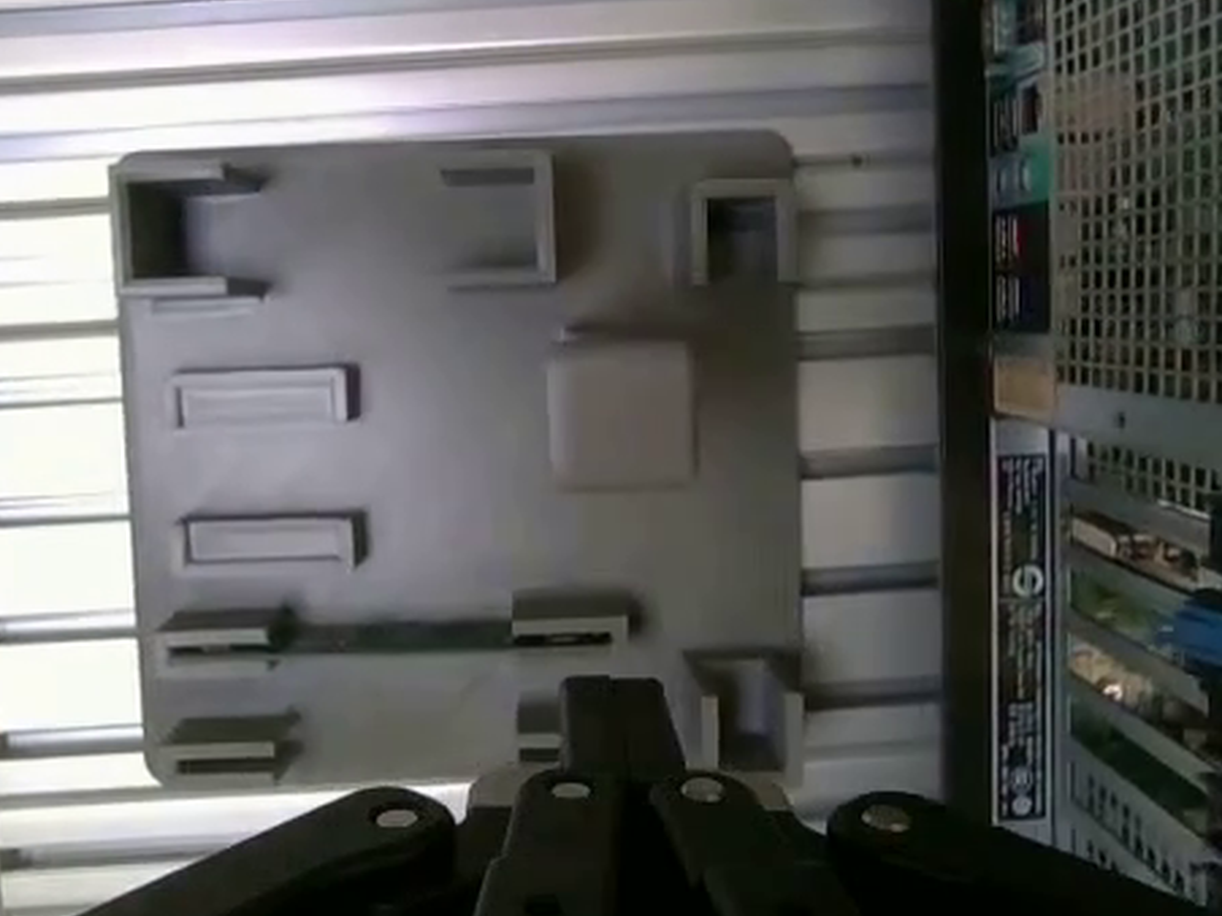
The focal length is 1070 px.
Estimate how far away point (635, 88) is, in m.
0.344
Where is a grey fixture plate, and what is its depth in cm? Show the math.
Pixel: (464, 451)
Edges: (132, 472), (792, 448)
Span in pixels = √((792 - 132)² + (472 - 448)²) = 660 px
Real span ≈ 21.4 cm
Distance from the camera = focal length · real span / span in pixels = 1070 · 21.4 / 660 = 34.7 cm
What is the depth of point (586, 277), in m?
0.340
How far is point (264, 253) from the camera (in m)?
0.340
